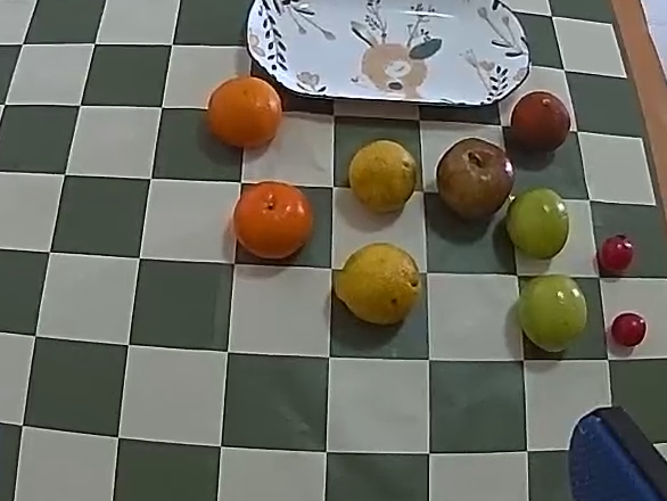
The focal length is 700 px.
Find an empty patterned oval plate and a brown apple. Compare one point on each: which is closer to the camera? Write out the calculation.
Empty patterned oval plate: at (390, 56), depth ≈ 64.4 cm
Brown apple: at (474, 178), depth ≈ 53.7 cm
Compare the depths: 53.7 < 64.4
Answer: brown apple
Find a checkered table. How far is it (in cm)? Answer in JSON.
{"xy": [70, 301], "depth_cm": 54.2}
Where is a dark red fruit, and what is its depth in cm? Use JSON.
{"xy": [538, 121], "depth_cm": 57.1}
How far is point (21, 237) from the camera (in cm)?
56.6
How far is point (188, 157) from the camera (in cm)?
60.2
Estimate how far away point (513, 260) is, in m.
0.561
